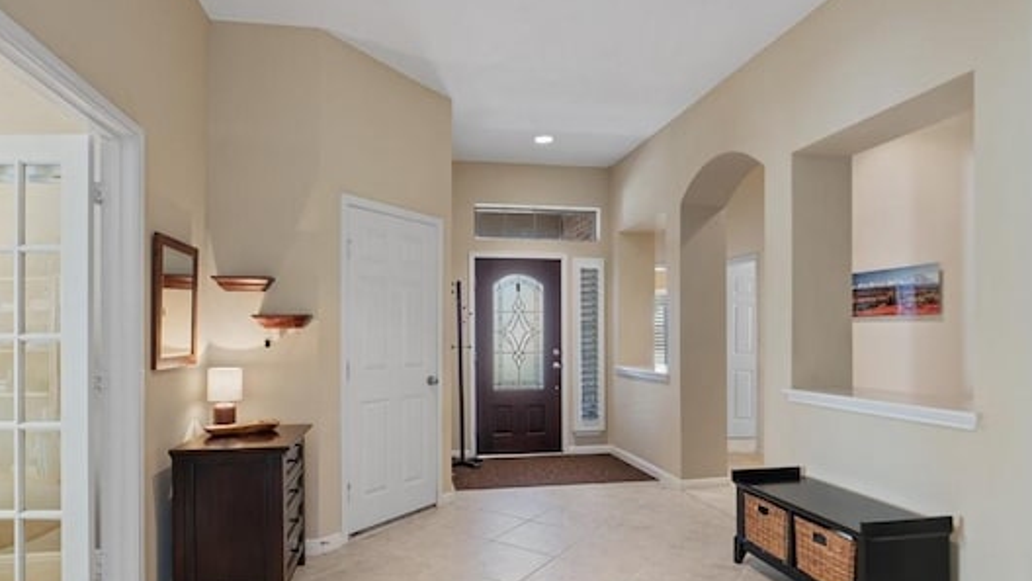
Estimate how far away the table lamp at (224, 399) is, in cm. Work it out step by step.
Endpoints: (224, 366), (224, 425)
Physical span ≈ 29.5 cm
Span in the image = 425 - 366 = 59 px
Focal length ≈ 600 px
Depth = focal length × physical span / span in the image = 600 × 29.5 / 59 = 300.0 cm
